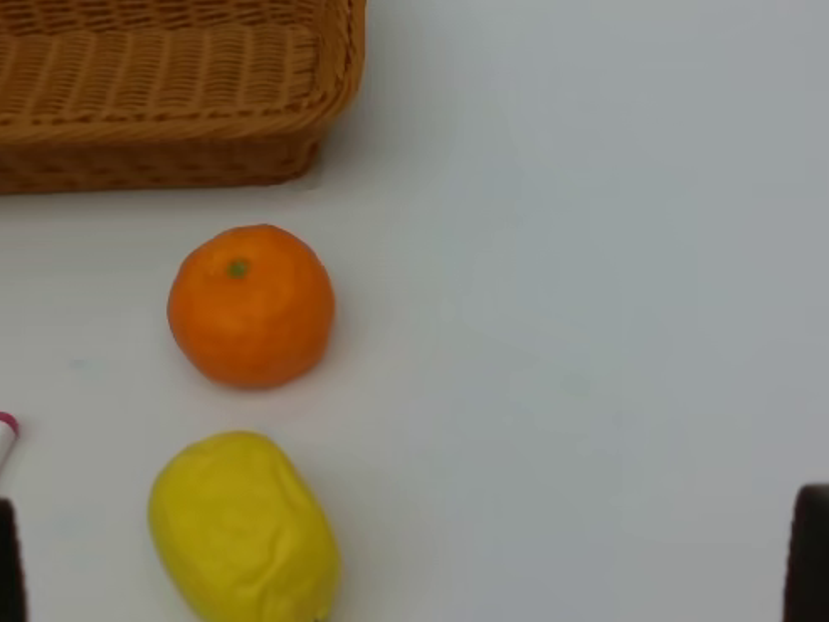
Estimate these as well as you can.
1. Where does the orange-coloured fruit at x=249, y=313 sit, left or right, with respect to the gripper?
left
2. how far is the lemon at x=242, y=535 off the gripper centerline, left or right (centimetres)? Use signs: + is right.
-4.8
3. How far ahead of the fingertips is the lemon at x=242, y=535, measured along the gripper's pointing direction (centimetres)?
18.9
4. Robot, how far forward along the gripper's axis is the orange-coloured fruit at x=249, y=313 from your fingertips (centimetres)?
28.0
